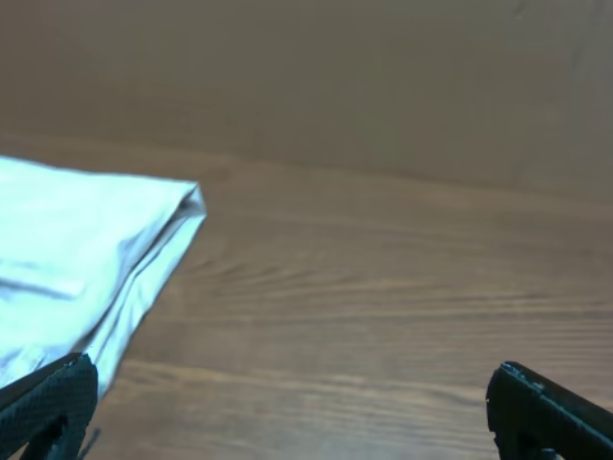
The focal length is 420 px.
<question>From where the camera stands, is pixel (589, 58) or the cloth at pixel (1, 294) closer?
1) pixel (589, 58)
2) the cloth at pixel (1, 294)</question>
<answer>2</answer>
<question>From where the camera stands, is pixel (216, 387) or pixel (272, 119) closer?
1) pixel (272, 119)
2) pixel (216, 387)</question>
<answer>2</answer>
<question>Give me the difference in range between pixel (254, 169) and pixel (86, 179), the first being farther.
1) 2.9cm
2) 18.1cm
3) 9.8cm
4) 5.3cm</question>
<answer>2</answer>
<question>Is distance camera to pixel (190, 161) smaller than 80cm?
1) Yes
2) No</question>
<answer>1</answer>
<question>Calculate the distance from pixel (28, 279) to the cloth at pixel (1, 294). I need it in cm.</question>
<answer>1.7cm</answer>
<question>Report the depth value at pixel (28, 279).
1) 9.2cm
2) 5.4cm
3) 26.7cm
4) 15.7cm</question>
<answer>3</answer>
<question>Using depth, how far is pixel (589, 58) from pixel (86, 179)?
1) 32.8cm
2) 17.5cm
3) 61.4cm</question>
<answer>3</answer>
